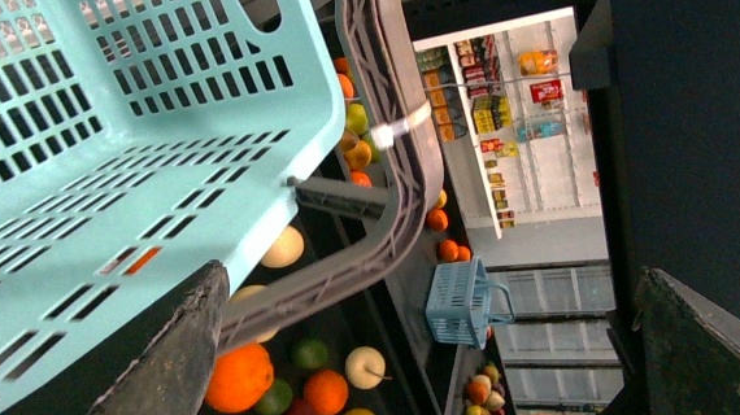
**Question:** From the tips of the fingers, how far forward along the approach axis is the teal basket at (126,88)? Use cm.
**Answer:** ~32.6 cm.

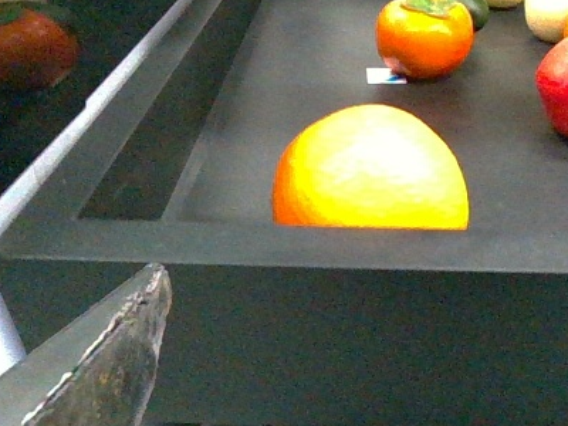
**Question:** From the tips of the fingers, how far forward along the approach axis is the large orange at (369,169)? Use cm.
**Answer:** ~11.7 cm.

